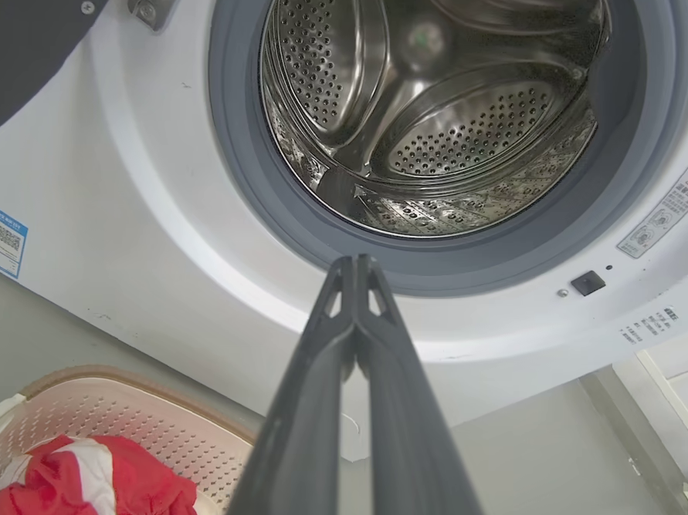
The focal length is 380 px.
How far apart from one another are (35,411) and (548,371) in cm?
48.5

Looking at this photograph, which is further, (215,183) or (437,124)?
(437,124)

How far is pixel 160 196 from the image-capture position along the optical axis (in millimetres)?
353

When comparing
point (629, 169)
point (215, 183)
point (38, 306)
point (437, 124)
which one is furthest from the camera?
point (437, 124)

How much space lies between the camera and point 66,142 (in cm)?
31.9

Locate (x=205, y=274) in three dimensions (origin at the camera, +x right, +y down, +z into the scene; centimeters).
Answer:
(-13.8, 1.8, 38.7)

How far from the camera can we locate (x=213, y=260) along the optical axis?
390 mm

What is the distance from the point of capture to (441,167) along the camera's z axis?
693mm

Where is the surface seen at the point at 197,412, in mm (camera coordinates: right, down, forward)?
(-150, 159, 399)

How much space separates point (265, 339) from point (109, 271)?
181 millimetres

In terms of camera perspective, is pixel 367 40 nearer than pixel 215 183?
No

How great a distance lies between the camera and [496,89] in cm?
59.7

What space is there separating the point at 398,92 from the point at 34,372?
63.7 cm

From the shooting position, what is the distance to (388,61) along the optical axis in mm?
595

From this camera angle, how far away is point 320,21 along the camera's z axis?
59.2cm

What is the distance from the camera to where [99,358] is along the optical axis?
19.64 inches

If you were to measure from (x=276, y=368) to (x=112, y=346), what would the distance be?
0.226 metres

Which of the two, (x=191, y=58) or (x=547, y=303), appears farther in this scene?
(x=547, y=303)

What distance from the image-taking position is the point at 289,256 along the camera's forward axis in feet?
1.253

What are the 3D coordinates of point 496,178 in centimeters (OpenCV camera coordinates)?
(27.2, -14.0, 65.9)

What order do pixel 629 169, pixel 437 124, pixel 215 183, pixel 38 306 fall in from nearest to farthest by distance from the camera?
1. pixel 629 169
2. pixel 215 183
3. pixel 38 306
4. pixel 437 124

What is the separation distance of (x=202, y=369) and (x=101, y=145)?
1.011ft

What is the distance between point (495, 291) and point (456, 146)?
385 millimetres
